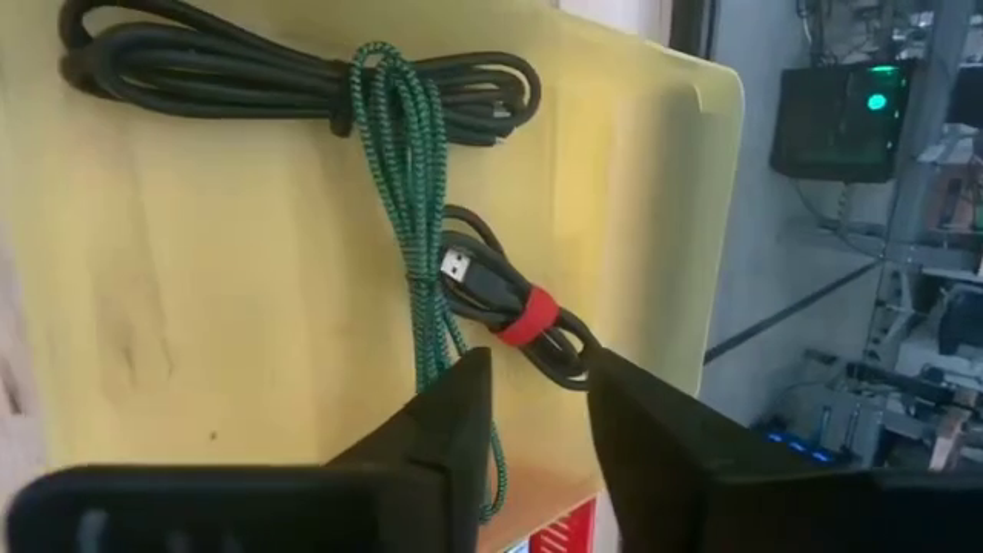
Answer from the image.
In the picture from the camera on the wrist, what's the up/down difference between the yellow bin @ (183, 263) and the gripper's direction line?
0.2 in up.
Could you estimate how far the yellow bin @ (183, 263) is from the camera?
6.1 in.
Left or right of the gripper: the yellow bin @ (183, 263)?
Left.
